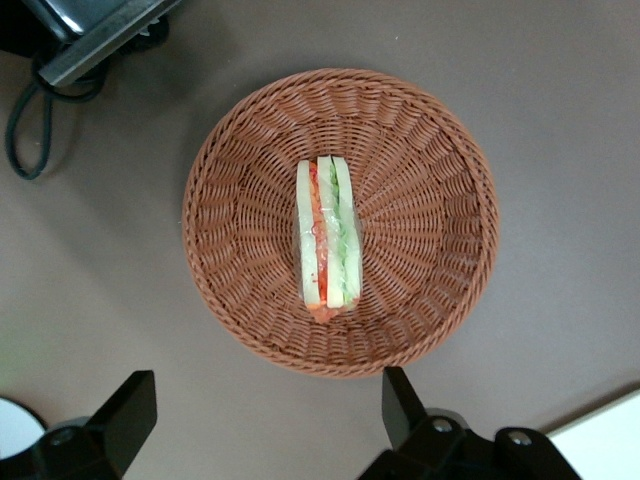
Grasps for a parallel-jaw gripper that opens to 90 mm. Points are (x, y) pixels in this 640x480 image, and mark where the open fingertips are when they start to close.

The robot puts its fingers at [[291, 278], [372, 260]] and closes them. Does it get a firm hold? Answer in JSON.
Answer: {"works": true}

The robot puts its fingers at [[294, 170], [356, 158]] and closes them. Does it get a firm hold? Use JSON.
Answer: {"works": false, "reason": "slips"}

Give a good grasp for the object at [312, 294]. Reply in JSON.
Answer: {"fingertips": [[292, 273], [370, 257]]}

